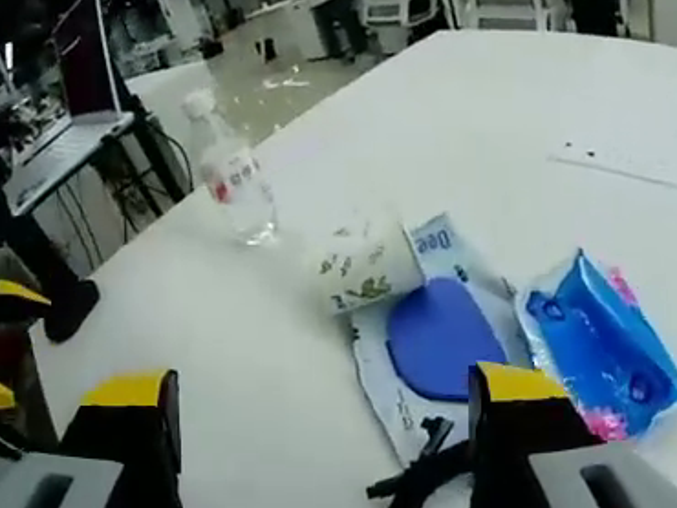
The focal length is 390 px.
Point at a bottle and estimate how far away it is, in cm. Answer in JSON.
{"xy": [227, 165], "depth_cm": 37.5}
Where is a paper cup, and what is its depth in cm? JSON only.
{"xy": [365, 265], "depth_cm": 26.7}
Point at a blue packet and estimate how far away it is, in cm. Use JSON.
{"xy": [590, 333], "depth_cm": 19.5}
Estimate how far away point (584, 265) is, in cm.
21.5
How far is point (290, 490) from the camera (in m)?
0.201
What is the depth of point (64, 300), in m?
0.422
